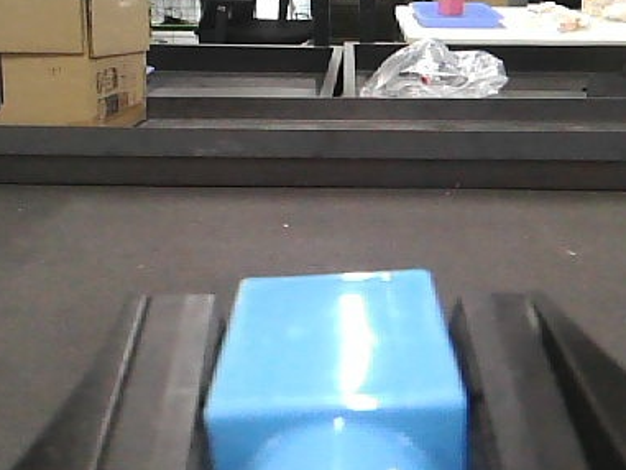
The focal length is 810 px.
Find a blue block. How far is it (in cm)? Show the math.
Pixel: (339, 410)
Edges: (206, 411), (465, 411)
Apparent size = 465 - 206 = 259 px
Physical size ~ 2.7 cm
Distance from the camera = focal length * physical size / apparent size = 810 * 2.7 / 259 = 8.4 cm
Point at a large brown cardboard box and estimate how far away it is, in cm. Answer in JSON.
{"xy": [58, 12], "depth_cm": 95.4}
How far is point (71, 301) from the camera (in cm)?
73.0
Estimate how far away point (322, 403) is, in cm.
8.5
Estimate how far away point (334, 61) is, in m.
1.74
